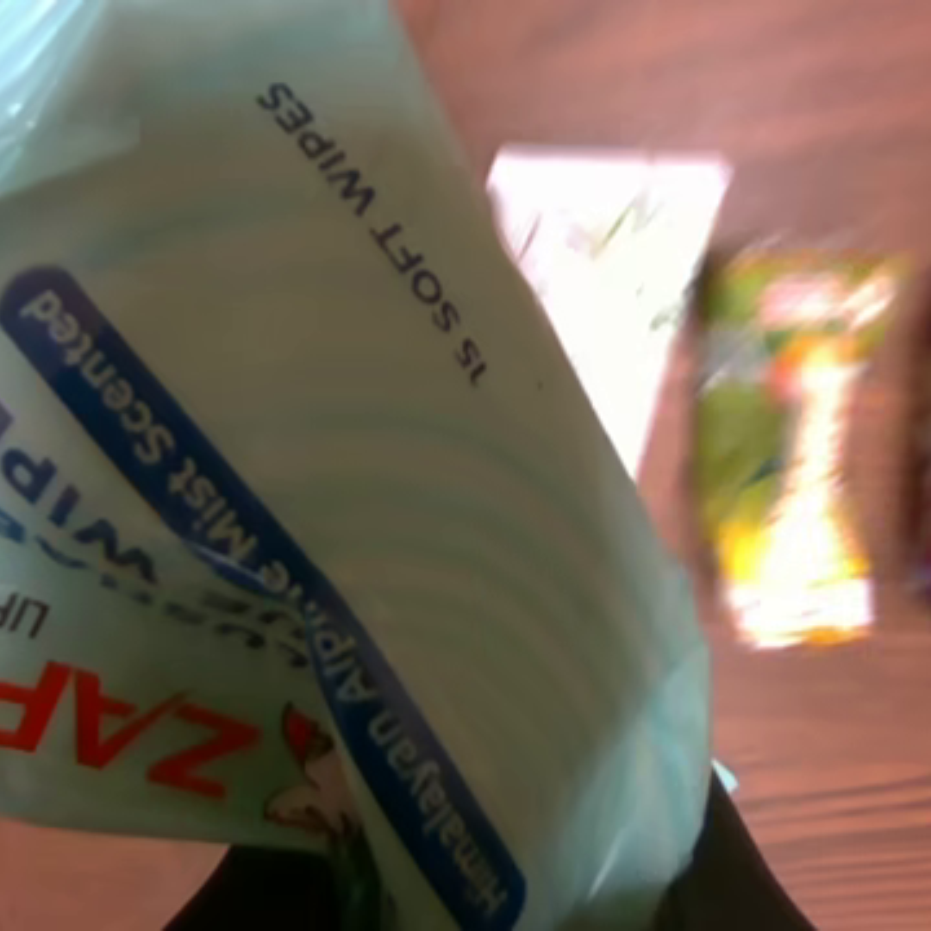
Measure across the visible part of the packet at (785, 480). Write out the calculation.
True size ≈ 13.2 cm
Endpoints: (772, 645), (805, 251)
Size in pixels = √((805 - 772)² + (645 - 251)²) = 395 px
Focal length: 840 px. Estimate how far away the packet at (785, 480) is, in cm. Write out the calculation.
Depth = focal length · true size / size in pixels = 840 · 13.2 / 395 = 28.1 cm
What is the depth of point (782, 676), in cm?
33.6
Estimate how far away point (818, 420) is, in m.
0.26
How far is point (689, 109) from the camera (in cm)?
29.0
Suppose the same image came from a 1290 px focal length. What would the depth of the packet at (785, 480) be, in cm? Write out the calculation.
Depth = focal length · true size / size in pixels = 1290 · 13.2 / 395 = 43.1 cm
